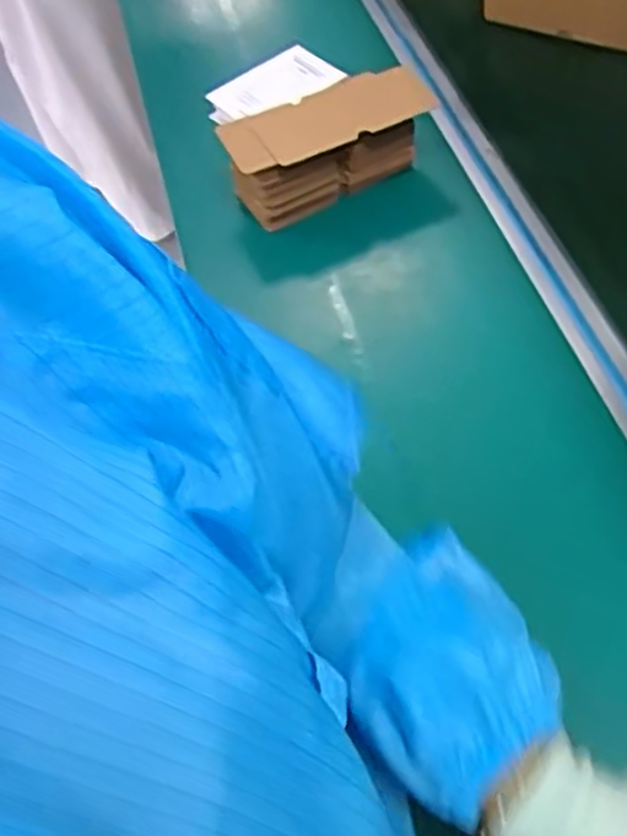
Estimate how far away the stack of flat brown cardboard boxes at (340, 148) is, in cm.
79.6
